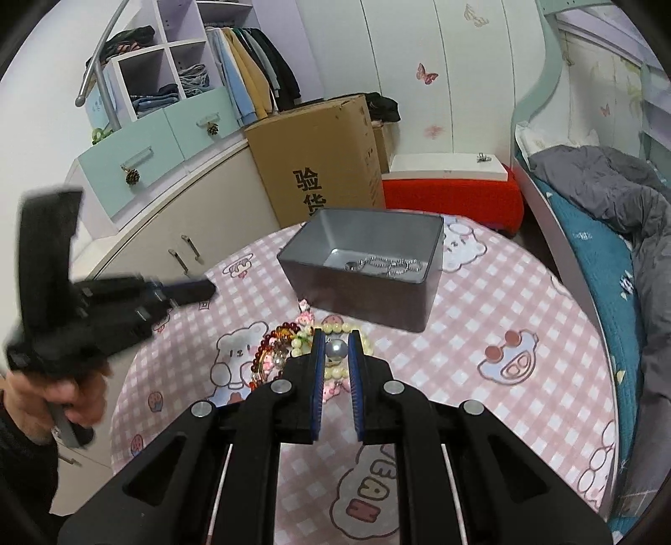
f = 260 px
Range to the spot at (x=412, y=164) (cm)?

127 cm.

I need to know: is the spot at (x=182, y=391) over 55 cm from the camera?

No.

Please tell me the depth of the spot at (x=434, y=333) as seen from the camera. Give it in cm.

22 cm.

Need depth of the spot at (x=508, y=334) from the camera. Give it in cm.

19 cm.

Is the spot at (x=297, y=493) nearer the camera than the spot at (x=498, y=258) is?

Yes.

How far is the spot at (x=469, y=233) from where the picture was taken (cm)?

29 cm.

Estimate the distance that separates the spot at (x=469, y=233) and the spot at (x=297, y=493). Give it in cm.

33 cm.

